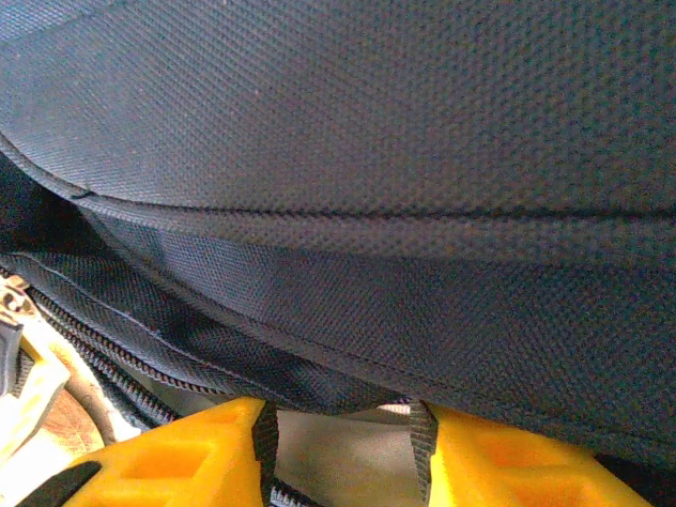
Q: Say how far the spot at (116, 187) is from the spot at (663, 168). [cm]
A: 7.9
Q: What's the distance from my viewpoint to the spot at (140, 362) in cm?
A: 9.9
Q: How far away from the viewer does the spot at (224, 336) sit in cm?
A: 9.0
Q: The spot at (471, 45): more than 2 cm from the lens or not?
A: yes
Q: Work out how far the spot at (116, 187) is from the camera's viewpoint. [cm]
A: 7.4
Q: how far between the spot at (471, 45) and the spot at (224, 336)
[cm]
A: 7.2
